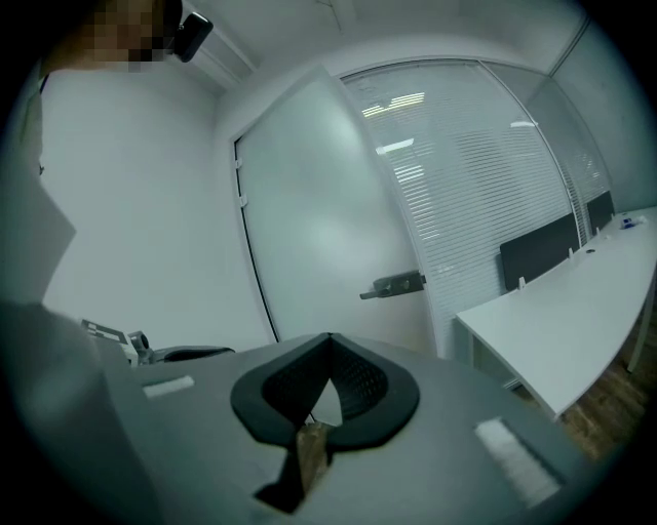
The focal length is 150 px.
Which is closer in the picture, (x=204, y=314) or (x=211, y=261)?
(x=204, y=314)

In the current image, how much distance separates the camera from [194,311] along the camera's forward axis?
63.3 cm

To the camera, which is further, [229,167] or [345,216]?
[229,167]

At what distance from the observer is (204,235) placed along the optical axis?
79.2 cm

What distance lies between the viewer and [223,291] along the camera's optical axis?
78.4cm

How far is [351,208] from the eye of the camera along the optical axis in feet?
2.391

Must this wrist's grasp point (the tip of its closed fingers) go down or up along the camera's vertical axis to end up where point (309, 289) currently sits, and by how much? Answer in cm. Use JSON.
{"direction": "down", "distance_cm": 10.3}

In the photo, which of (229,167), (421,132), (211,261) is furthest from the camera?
(229,167)

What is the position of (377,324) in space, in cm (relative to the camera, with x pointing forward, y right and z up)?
(71.7, 23.4, -31.8)

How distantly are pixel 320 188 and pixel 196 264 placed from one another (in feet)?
2.649

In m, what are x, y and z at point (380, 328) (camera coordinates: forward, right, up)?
(0.713, 0.250, -0.340)

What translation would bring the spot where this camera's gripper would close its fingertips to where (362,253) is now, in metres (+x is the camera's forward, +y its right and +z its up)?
(0.619, 0.164, 0.084)

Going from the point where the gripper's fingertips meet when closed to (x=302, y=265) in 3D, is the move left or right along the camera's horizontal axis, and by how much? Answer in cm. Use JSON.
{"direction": "left", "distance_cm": 14.0}

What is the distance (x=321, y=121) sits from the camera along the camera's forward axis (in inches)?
29.32

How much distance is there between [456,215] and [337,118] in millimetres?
835

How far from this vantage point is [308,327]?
0.825 m

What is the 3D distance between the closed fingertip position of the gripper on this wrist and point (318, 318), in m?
0.746

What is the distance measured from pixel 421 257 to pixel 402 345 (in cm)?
44.2

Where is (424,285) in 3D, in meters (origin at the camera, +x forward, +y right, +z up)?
(0.630, 0.425, -0.114)

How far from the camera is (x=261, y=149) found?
0.869 metres

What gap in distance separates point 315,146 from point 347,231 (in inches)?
21.10

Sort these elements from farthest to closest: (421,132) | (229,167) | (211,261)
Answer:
1. (229,167)
2. (211,261)
3. (421,132)

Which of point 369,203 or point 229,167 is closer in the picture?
point 369,203

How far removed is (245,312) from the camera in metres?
0.840

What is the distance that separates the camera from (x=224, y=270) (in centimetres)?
82.4

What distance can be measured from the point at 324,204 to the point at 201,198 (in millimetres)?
850

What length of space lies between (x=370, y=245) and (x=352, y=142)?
1.862 feet
